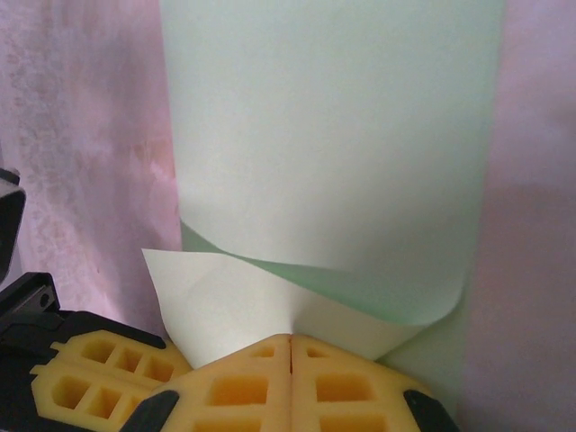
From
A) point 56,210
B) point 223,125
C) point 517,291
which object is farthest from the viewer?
point 56,210

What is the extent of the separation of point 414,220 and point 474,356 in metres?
0.027

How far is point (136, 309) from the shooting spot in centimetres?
18.7

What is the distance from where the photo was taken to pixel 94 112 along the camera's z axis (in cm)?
18.5

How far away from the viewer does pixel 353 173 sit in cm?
7.5

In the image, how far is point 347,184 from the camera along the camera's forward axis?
77 mm

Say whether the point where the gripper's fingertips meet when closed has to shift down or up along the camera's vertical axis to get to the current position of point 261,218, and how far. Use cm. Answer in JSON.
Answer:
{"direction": "up", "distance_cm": 3.6}

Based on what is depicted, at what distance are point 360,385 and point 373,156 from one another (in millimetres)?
46

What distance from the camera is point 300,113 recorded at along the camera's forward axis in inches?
3.28

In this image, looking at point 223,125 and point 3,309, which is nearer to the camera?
point 223,125

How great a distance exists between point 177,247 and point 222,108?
6.2 cm

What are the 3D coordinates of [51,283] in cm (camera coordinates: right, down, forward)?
(-11.5, 3.1, 17.0)

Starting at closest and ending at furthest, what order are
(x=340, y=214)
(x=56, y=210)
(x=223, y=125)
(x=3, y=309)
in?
1. (x=340, y=214)
2. (x=223, y=125)
3. (x=3, y=309)
4. (x=56, y=210)

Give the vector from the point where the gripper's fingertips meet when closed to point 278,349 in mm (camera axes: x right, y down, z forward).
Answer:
(-3, -6, -13)

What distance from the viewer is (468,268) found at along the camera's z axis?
0.061 meters

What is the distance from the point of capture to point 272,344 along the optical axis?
8.4 cm

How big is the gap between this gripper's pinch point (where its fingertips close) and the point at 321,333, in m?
0.013

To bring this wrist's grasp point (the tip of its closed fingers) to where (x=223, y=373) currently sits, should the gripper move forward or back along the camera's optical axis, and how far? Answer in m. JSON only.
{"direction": "back", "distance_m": 0.023}

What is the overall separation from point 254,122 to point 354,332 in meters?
0.059

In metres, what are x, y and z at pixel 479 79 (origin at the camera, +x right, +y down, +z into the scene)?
(0.030, -0.022, 0.055)

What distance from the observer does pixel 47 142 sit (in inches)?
10.87

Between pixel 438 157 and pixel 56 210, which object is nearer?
pixel 438 157

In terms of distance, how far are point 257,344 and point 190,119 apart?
0.077 m

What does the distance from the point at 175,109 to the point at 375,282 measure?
0.093m

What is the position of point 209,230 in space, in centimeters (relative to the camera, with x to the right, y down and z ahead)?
(-2.7, 0.4, 12.1)

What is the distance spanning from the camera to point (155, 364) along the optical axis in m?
0.139

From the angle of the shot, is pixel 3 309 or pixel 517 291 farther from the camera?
pixel 3 309
